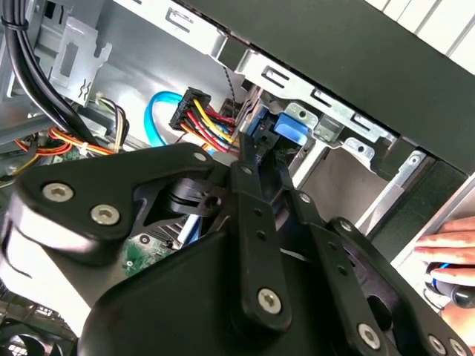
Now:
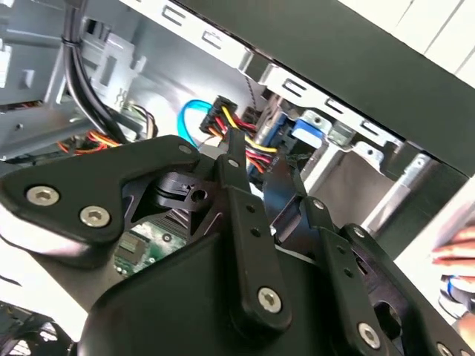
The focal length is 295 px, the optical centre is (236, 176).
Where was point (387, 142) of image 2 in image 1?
[379, 137]
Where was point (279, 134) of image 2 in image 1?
[260, 129]
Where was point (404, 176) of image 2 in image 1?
[398, 175]
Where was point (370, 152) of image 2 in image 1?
[361, 149]
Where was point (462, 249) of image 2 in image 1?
[448, 242]
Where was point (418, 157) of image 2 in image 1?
[413, 154]
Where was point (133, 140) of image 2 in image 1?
[103, 136]
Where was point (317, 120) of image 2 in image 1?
[301, 114]
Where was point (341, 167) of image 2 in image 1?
[326, 161]
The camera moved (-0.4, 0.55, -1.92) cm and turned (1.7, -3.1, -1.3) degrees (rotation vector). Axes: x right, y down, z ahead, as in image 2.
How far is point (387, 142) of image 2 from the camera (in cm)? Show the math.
In image 1: (379, 137)
Lens distortion: small
Without the rotation = (379, 137) rotated by (-1.7, 3.1, 1.3) degrees = (400, 148)
Parallax in x = 400 - 387 = 13 px
Pixels from centre = 400 - 236 = 164 px
Depth = (focal length × move right - pixels from centre × move ahead) / parallax = (295 × (-0.4) - 164 × (-1.92)) / 13 = (-118 - (-314.88)) / 13 = 196.88 / 13 = 15.1 cm
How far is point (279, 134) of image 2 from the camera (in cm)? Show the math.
In image 1: (260, 129)
Lens distortion: small
Without the rotation = (260, 129) rotated by (-1.7, 3.1, 1.3) degrees = (277, 138)
Parallax in y = 138 - 134 = 4 px, too small to triangulate
Depth by eye ≈ 17.6 cm
